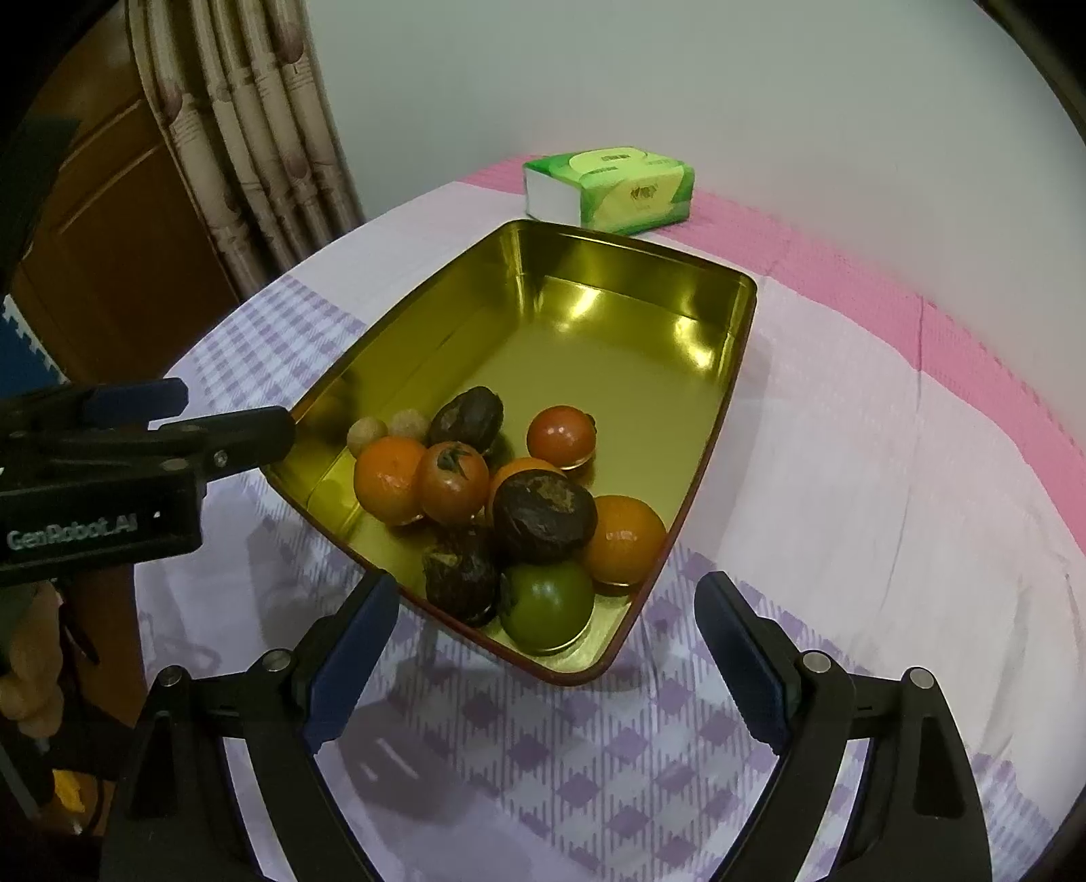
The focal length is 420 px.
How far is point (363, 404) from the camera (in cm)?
21.9
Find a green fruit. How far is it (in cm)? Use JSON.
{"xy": [548, 604], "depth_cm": 13.6}
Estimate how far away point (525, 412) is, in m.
0.225
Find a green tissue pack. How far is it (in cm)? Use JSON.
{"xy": [611, 187], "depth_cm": 28.5}
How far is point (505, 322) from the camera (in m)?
0.268
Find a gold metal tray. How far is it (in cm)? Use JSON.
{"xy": [611, 326], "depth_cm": 25.9}
